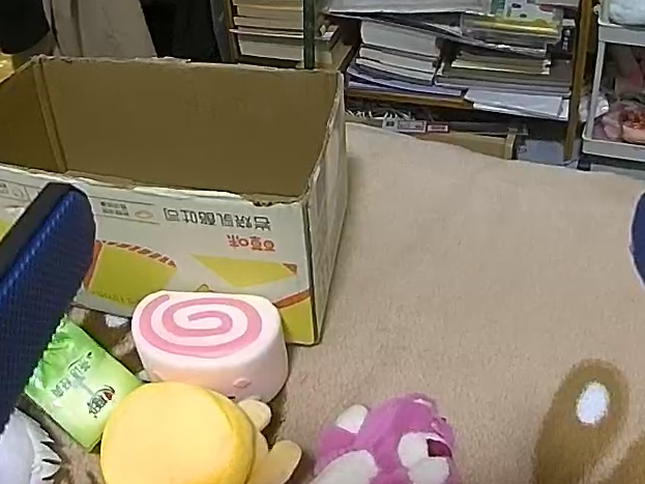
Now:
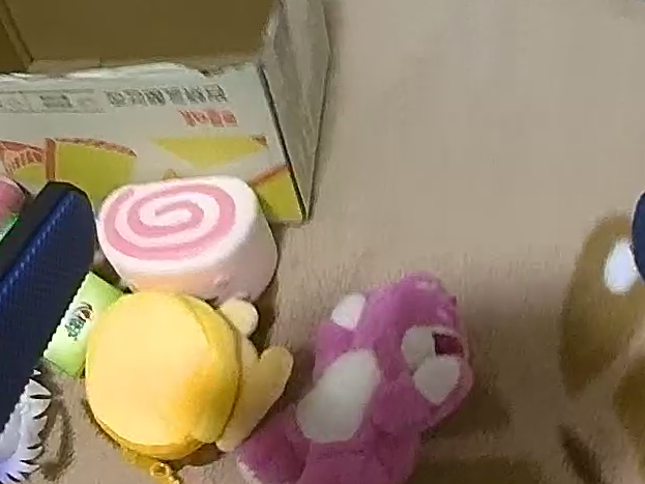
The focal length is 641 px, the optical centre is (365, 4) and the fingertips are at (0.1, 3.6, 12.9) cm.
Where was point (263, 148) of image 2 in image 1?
[293, 276]
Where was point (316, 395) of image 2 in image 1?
out of view
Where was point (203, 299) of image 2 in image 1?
[224, 394]
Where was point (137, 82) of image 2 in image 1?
[193, 203]
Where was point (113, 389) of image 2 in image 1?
[127, 461]
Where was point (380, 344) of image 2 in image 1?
[378, 446]
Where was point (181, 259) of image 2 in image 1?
[207, 358]
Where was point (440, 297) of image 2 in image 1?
[434, 414]
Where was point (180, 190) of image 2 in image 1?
[213, 301]
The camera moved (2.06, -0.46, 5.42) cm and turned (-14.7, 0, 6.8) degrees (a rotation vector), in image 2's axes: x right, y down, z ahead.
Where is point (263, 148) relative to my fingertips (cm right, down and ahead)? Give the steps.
Match in image 1: (293, 276)
Lens distortion: noticeable, but triangulation still works here
Corrected for the turn = (293, 276) rotated by (14.7, 0, -6.8) degrees = (319, 104)
Disparity in x = 319 - 263 = 56 px
Pixels from centre = 319 - 365 = -46 px
Depth = (focal length × move right - pixels from centre × move ahead) / disparity = (641 × 2.06 - (-46) × 5.42) / 56 = (1320.46 - (-249.32)) / 56 = 1569.78 / 56 = 28.0 cm
Right of the camera ≈ -4.6 cm
Down from the camera ≈ 6.5 cm
From the fingertips = (right, down, depth) - fingertips = (-4.6, 6.5, 28.0) - (0.1, 3.6, 12.9) = (-4.7, 2.9, 15.1) cm
Between the fingers? no
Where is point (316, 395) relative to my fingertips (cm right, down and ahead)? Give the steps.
Match in image 1: out of view, so can't triangulate
Estimated depth ≈ 22.2 cm
Right of the camera ≈ -2.0 cm
Down from the camera ≈ 15.7 cm
From the fingertips = (right, down, depth) - fingertips = (-2.0, 15.7, 22.2) - (0.1, 3.6, 12.9) = (-2.1, 12.1, 9.3) cm
Between the fingers? no
